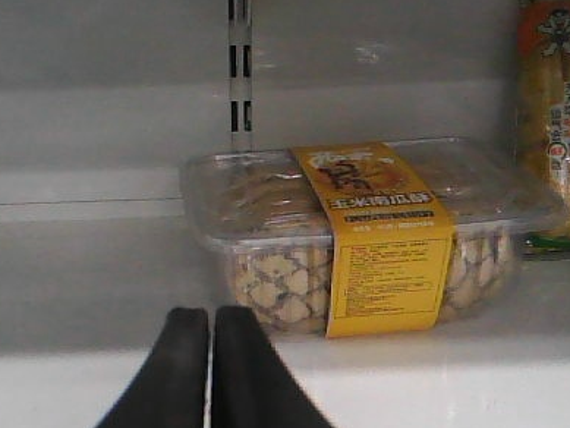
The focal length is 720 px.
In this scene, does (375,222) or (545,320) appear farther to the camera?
(545,320)

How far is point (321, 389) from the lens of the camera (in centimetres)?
44.6

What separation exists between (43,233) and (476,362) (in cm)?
37.7

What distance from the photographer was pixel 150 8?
583 mm

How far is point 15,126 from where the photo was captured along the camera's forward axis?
2.033 ft

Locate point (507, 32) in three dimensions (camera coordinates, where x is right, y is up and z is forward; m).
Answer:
(0.182, 0.150, 0.615)

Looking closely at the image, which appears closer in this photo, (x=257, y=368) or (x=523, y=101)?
(x=257, y=368)

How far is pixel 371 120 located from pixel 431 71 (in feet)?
0.21

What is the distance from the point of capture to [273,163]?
540mm

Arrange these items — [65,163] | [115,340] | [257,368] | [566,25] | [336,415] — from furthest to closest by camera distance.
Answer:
[65,163] > [566,25] > [115,340] > [336,415] > [257,368]

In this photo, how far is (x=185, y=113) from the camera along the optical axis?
62.6cm

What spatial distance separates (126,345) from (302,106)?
10.34 inches

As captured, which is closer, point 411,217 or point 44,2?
point 411,217

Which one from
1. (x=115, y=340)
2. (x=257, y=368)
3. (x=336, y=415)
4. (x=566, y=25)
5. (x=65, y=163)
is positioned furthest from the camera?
(x=65, y=163)

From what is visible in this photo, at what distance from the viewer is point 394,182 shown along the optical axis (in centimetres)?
48.9

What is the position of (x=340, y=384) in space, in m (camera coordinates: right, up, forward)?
(0.033, -0.103, 0.450)

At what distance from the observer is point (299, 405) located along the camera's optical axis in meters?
0.09

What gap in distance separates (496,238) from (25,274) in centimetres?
35.5

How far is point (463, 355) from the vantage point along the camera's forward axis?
1.568 ft

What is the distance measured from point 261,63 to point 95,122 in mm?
154

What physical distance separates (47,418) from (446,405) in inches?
9.11

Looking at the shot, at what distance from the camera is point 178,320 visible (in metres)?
0.11

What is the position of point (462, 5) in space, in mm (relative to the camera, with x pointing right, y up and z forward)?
(143, 170, 602)
